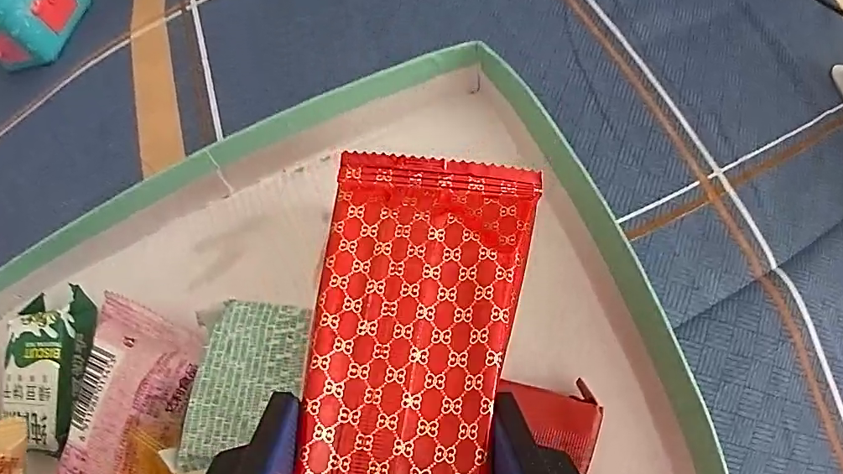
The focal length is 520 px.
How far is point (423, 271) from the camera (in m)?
0.120
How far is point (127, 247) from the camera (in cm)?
22.4
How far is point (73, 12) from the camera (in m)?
0.302
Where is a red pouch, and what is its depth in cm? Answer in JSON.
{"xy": [429, 241], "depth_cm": 12.3}
